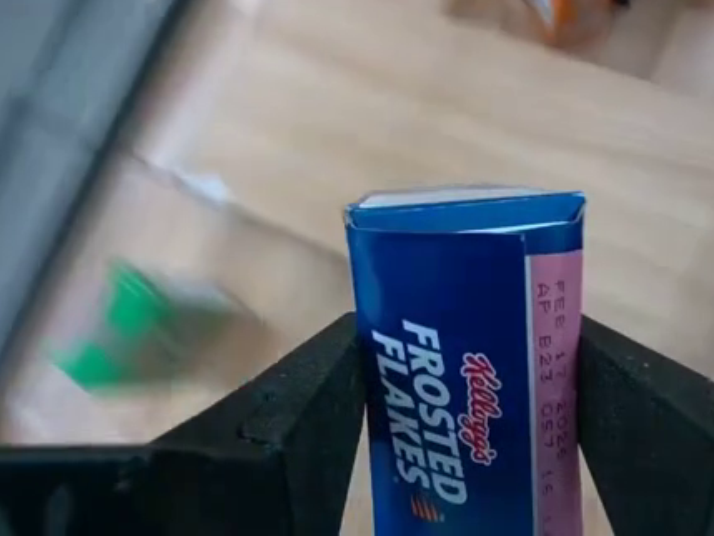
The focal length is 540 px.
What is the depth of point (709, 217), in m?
0.357
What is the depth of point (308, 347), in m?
0.087
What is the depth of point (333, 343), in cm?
8.8
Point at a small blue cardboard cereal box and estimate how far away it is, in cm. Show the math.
Pixel: (465, 352)
Edge pixels: (365, 361), (576, 361)
Size in the image = 576 - 365 = 211 px
True size: about 3.5 cm
Distance from the camera = focal length * true size / size in the image = 540 * 3.5 / 211 = 9.0 cm
